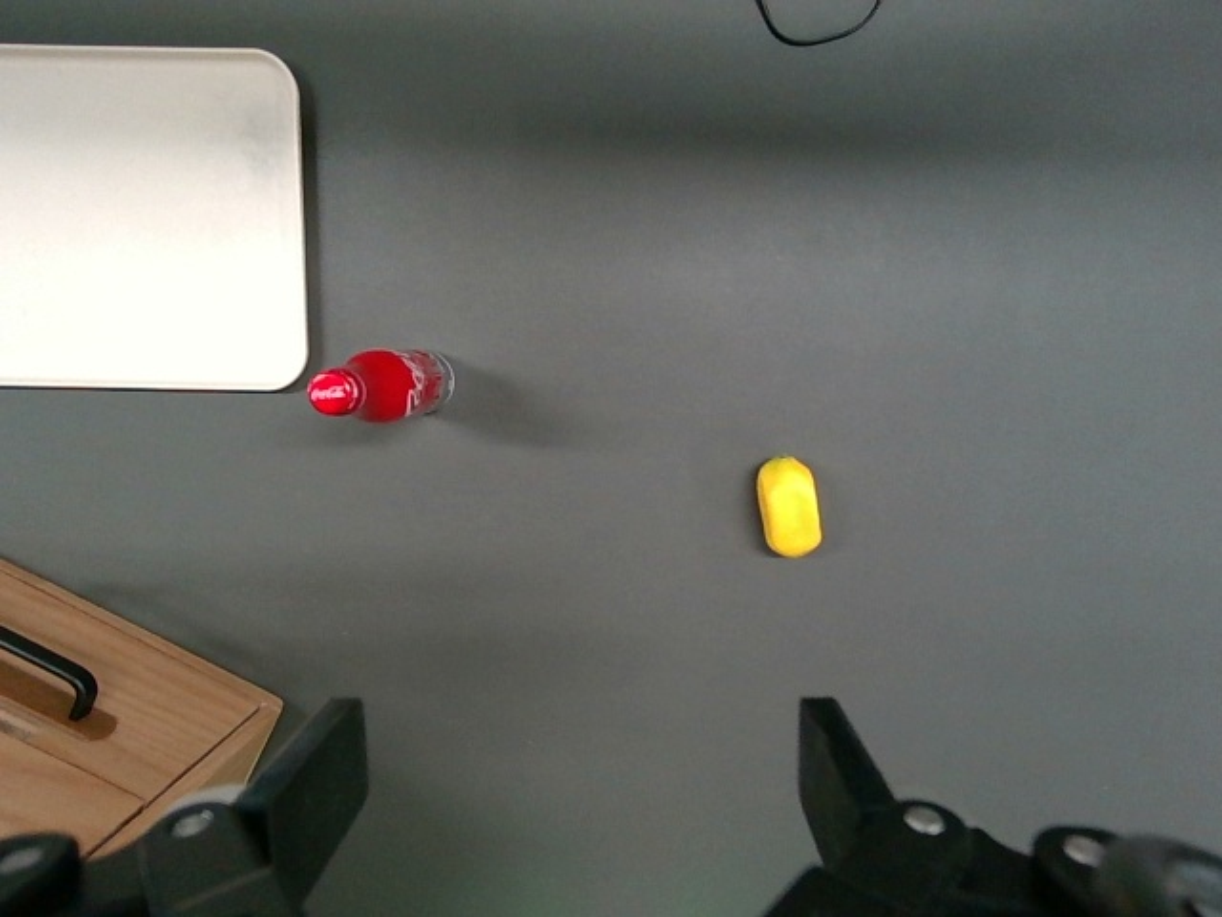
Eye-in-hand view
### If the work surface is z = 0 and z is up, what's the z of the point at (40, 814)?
19.5 centimetres.

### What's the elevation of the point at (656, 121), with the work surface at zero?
0.0 centimetres.

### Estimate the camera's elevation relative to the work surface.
61.2 centimetres.

